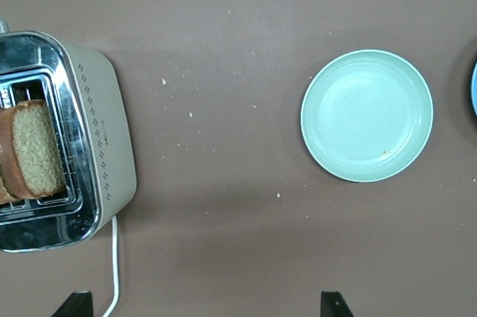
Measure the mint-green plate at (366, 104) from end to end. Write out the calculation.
True span ≈ 19.8 cm
Edges: (366, 50), (366, 181)
Span in the image = 181 − 50 = 131 px
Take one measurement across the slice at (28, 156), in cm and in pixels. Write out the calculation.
True span ≈ 10.0 cm
Edges: (16, 105), (38, 197)
Span in the image = √((38 − 16)² + (197 − 105)²) = 95 px
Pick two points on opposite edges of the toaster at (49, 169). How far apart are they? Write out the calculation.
True span ≈ 24.5 cm
Edges: (12, 32), (70, 244)
Span in the image = √((70 − 12)² + (244 − 32)²) = 220 px
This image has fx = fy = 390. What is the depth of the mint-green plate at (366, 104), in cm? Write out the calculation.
Distance = focal length × true span ÷ span in the image = 390 × 19.8 ÷ 131 = 58.9 cm
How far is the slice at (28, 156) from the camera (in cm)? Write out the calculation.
Distance = focal length × true span ÷ span in the image = 390 × 10.0 ÷ 95 = 41.1 cm
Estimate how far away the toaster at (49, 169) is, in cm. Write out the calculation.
Distance = focal length × true span ÷ span in the image = 390 × 24.5 ÷ 220 = 43.4 cm
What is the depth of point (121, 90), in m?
0.600
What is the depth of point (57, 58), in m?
0.420
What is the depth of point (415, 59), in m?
0.586
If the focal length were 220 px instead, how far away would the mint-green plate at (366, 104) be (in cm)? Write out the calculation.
Distance = focal length × true span ÷ span in the image = 220 × 19.8 ÷ 131 = 33.3 cm
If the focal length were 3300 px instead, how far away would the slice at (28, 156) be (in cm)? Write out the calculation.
Distance = focal length × true span ÷ span in the image = 3300 × 10.0 ÷ 95 = 347.4 cm
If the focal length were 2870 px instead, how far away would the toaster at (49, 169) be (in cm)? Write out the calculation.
Distance = focal length × true span ÷ span in the image = 2870 × 24.5 ÷ 220 = 319.6 cm
